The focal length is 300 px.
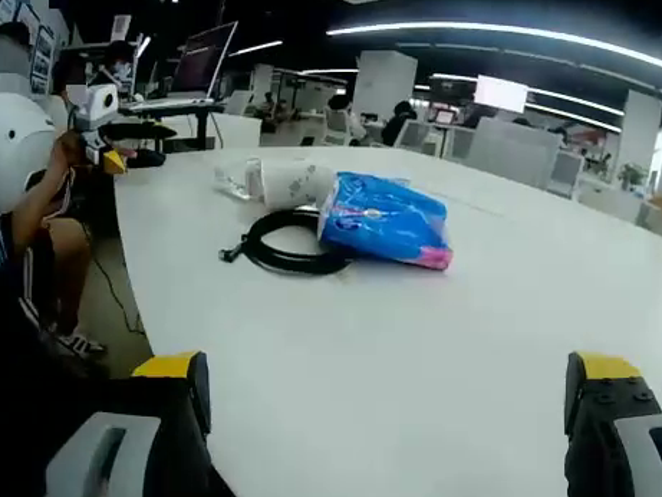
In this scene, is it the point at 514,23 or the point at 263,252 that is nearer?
the point at 263,252

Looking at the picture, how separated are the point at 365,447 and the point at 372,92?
5.599 m

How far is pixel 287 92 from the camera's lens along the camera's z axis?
5.069m

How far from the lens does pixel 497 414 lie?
145 mm

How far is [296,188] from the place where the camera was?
0.357 metres

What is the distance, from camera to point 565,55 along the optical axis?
309.5 cm

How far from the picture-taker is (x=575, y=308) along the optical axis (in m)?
0.243

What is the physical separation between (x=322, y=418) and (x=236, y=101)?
3.229 meters

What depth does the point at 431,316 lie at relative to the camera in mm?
237

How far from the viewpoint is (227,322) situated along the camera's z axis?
0.210 meters

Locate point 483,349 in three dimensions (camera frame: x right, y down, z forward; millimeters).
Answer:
(111, 79, 199)

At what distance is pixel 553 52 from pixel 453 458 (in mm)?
5718

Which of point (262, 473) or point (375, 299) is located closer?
point (262, 473)

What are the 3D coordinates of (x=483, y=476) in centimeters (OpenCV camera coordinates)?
(7.0, 12.0, 10.8)

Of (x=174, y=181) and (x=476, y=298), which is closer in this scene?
(x=476, y=298)

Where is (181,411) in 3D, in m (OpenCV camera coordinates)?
(-0.047, 0.049, 0.075)

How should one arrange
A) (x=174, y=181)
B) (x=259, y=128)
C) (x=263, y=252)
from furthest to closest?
1. (x=259, y=128)
2. (x=174, y=181)
3. (x=263, y=252)

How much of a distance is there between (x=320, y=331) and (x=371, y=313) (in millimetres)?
46

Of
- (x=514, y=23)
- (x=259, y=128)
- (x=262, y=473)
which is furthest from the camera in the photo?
(x=514, y=23)

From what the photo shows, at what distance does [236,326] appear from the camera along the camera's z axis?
20.7cm

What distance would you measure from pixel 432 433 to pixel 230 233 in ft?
0.947

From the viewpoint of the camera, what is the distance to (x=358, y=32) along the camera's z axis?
4.456 m

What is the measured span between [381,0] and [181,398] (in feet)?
16.431
